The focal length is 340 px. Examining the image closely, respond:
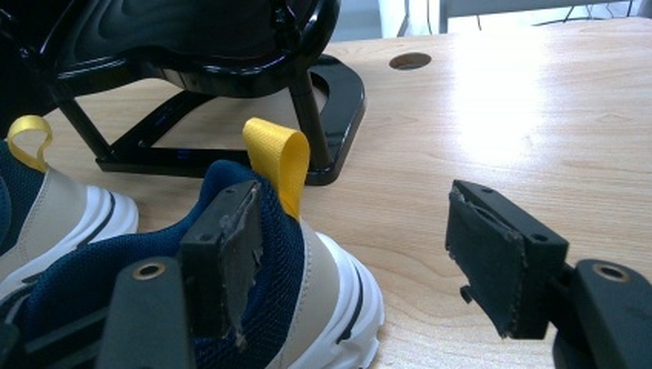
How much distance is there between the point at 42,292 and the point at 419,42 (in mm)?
456

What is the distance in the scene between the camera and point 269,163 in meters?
0.119

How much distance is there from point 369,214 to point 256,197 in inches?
6.07

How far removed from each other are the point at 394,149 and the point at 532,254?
22.0 centimetres

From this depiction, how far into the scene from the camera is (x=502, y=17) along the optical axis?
5.544ft

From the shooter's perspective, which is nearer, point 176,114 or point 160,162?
point 160,162

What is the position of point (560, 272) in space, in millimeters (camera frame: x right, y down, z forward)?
(48, 18, 68)

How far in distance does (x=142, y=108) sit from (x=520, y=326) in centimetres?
51.0

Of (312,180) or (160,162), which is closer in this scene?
(312,180)

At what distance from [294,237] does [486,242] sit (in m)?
0.065

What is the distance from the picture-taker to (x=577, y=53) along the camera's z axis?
341mm

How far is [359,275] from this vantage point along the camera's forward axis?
0.528 ft

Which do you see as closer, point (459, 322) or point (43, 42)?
point (459, 322)

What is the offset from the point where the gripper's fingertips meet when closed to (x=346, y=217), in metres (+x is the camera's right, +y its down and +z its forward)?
(0.006, 0.017, 0.124)

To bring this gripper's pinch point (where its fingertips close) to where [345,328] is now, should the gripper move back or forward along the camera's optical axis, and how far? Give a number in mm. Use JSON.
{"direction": "forward", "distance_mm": 32}

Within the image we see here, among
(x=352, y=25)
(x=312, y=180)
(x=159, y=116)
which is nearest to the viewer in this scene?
(x=312, y=180)

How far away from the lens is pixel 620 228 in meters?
0.188

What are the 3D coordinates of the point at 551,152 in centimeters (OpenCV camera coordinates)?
(16.5, -2.3, 24.3)

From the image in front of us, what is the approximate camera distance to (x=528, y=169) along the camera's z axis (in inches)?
9.23

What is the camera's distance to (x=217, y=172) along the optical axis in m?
0.114

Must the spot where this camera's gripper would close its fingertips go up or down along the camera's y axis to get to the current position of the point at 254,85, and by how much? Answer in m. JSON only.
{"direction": "up", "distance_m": 0.067}

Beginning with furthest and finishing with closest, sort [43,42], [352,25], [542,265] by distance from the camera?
[352,25], [43,42], [542,265]

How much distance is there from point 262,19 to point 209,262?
0.212 meters

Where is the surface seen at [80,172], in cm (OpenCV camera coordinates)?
(-26.7, -1.2, 36.3)

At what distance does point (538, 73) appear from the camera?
0.327 meters

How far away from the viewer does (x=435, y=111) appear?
12.30 inches

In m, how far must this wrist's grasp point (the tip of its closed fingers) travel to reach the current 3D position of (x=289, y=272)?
0.032
